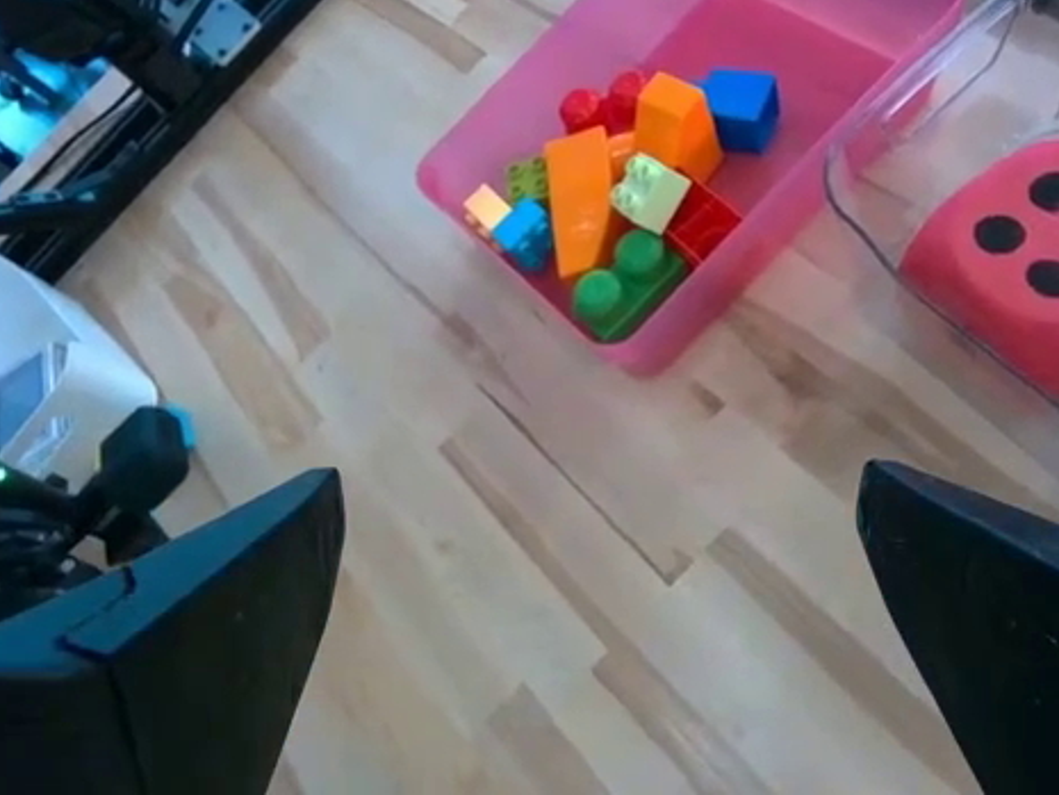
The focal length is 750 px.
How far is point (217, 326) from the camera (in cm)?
55.3
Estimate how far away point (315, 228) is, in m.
0.550
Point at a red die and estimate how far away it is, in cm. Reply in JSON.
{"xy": [1057, 256], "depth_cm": 27.6}
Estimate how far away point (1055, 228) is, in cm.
28.0
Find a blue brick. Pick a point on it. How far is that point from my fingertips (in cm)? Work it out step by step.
Where the fingertips would meet: at (623, 510), depth ≈ 10.9 cm
Blue brick: at (743, 99), depth ≈ 40.8 cm
Forward = object depth − fingertip depth = 40.8 − 10.9 = 29.9 cm
Right of the fingertips ≈ 9.6 cm
Down from the fingertips ≈ -17.6 cm
Straight-line distance = √(forward² + right² + down²) = √(29.9² + 9.6² + (-17.6)²) = 36.0 cm
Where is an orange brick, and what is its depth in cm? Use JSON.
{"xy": [677, 142], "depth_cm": 39.2}
